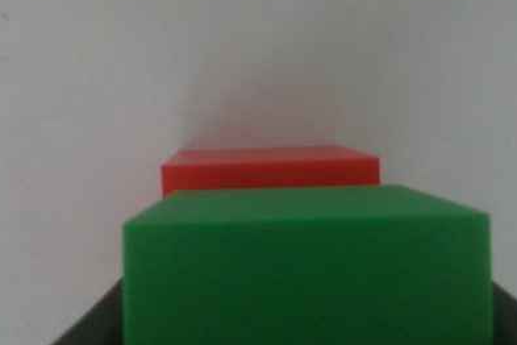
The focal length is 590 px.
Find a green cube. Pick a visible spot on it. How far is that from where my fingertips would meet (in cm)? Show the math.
Where the fingertips would meet: at (302, 308), depth: about 11.9 cm
Green cube: at (311, 286), depth: about 9.3 cm
Ahead = object depth - fingertip depth = 9.3 - 11.9 = -2.6 cm
Right of the fingertips: about 0.0 cm
Down from the fingertips: about -1.0 cm
Distance = sqrt(ahead^2 + right^2 + down^2) = sqrt((-2.6)^2 + 0.0^2 + (-1.0)^2) = 2.8 cm
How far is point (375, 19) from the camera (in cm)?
19.4
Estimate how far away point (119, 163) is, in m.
0.181
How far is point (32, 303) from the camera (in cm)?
17.8
